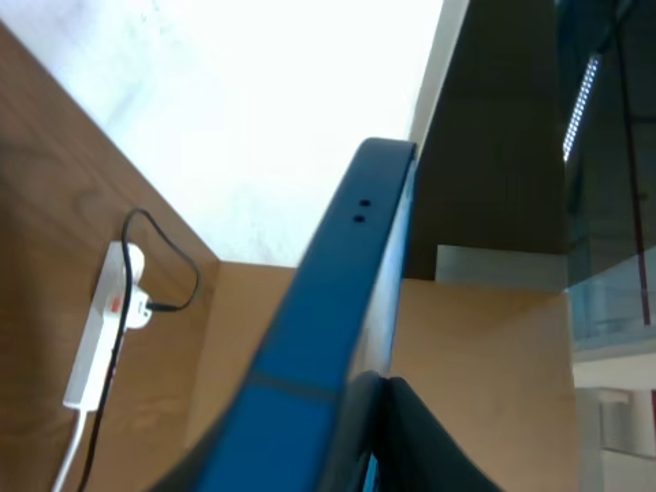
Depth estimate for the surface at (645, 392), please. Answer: 288.9 centimeters.
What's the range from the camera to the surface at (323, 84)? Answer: 40.7 centimeters.
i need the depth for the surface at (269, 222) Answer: 77.1 centimeters.
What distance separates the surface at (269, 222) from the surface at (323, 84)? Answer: 39.2 centimeters.
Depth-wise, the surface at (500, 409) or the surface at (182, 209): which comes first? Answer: The surface at (182, 209).
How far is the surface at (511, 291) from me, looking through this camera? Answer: 94.2 centimeters.
